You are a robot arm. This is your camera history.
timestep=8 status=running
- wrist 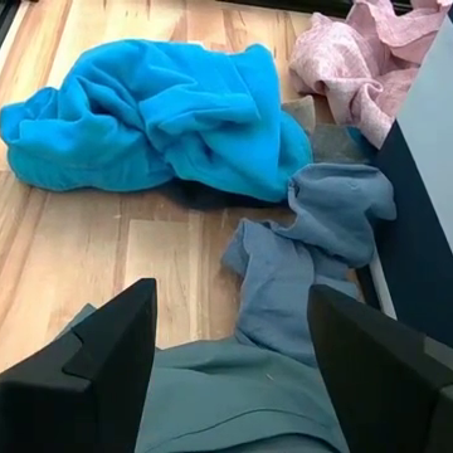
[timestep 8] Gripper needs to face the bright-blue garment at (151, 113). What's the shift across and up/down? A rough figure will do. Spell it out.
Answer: four centimetres to the left, three centimetres up
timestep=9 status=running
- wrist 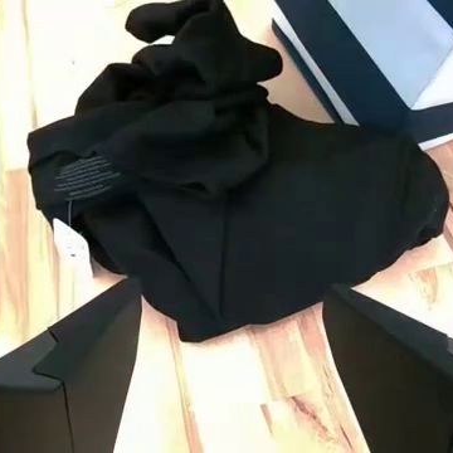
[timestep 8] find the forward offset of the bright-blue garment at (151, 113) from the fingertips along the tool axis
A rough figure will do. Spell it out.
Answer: eighteen centimetres
